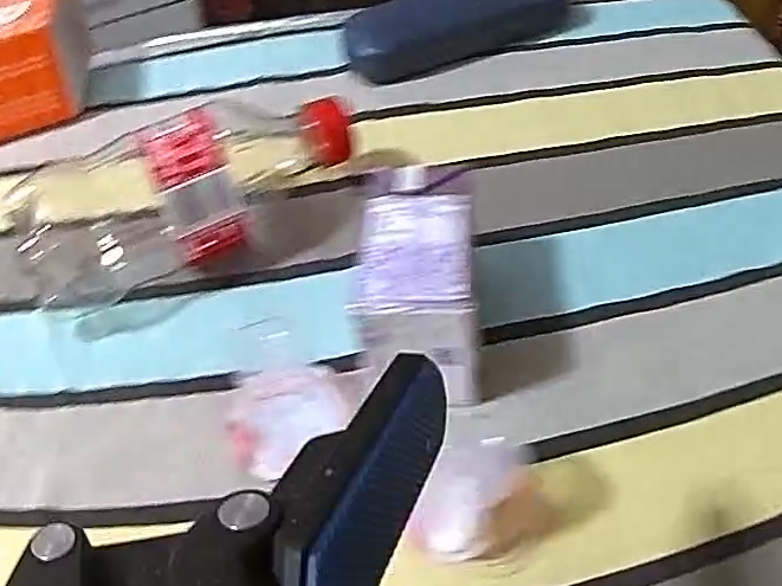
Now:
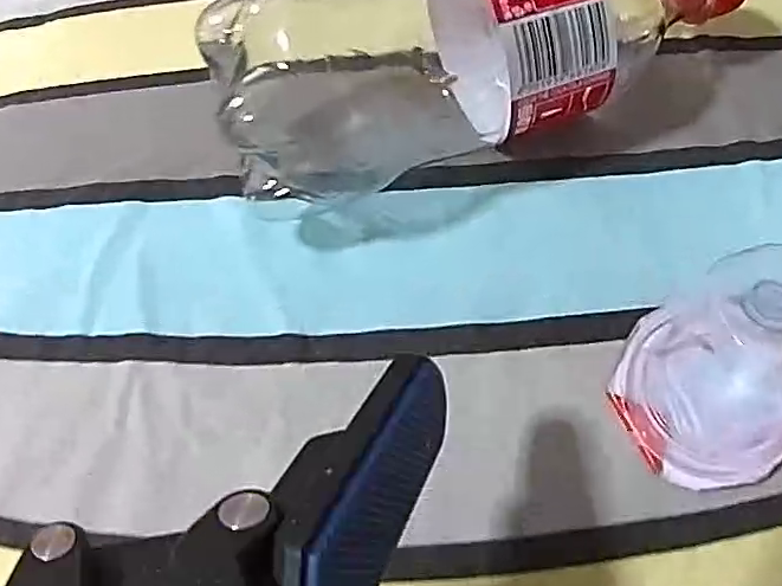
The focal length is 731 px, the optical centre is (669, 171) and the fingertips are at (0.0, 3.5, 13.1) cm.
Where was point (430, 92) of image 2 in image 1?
[153, 235]
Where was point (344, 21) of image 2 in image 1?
[91, 193]
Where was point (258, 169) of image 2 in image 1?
[47, 291]
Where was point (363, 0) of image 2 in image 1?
[104, 178]
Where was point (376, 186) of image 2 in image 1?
[114, 300]
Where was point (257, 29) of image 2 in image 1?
[36, 203]
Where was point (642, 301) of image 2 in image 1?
[260, 365]
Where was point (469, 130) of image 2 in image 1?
[174, 259]
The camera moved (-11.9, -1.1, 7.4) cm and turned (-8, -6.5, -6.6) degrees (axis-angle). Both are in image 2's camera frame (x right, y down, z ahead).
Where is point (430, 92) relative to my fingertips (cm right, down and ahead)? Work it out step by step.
Match in image 1: (153, 235)
Lens distortion: too large to triangulate
Estimated depth ~ 16.7 cm
Right of the camera ~ -5.7 cm
Down from the camera ~ -1.9 cm
Offset = (right, down, depth) - fingertips = (-5.7, -1.9, 16.7) - (0.0, 3.5, 13.1) = (-5.7, -5.4, 3.6) cm
Between the fingers? no
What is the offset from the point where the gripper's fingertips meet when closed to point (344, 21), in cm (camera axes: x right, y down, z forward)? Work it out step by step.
Match in image 1: (91, 193)
Lens distortion: too large to triangulate
Estimated depth ~ 15.4 cm
Right of the camera ~ -7.5 cm
Down from the camera ~ -3.4 cm
Offset = (right, down, depth) - fingertips = (-7.5, -3.4, 15.4) - (0.0, 3.5, 13.1) = (-7.5, -6.9, 2.3) cm
Between the fingers? no
